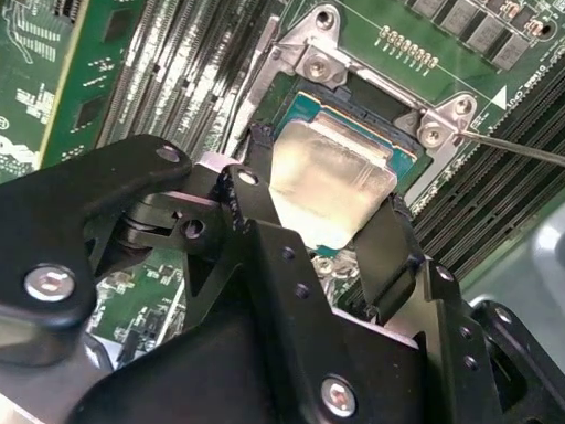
what is distance of point column 334, row 214 to the camera
Options: 151 millimeters | 89 millimeters
=> 151 millimeters
Which of point column 66, row 117 and point column 147, row 102 is at the greater distance from the camera?
Options: point column 147, row 102 | point column 66, row 117
=> point column 147, row 102
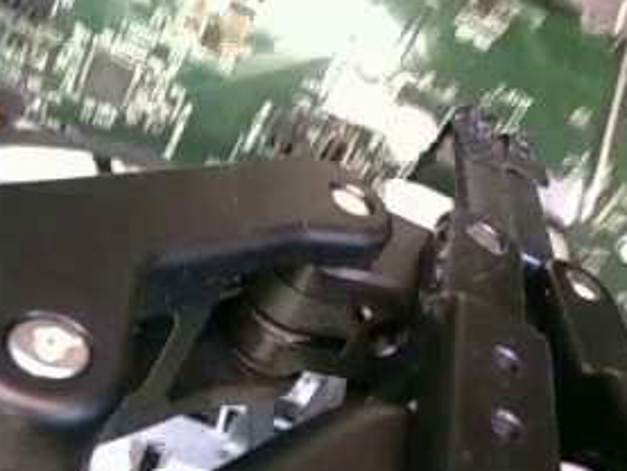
what is distance of point column 383, row 347 to the camera
Options: 111 millimeters | 62 millimeters
=> 111 millimeters
Which of point column 605, row 435 and point column 585, row 26 is at the greater distance from the camera?
Options: point column 585, row 26 | point column 605, row 435
=> point column 585, row 26
